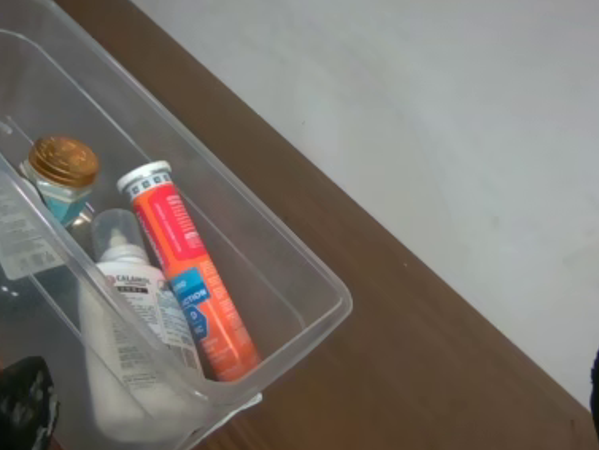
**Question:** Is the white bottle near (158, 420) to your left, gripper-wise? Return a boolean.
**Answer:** True

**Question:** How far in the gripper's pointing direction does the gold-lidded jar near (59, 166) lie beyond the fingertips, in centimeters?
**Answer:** 22.0 centimeters

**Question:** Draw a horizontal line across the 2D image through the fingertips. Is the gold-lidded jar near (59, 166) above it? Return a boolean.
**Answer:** True

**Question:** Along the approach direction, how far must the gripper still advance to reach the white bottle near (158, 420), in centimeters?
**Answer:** 9.1 centimeters

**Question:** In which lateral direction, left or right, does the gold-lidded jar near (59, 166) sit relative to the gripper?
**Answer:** Left

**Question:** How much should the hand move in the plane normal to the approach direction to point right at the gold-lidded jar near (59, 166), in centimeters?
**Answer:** 15.1 centimeters to the left and 4.3 centimeters down

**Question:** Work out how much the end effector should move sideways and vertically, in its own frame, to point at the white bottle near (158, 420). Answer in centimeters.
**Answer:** 6.4 centimeters to the left and 11.2 centimeters down

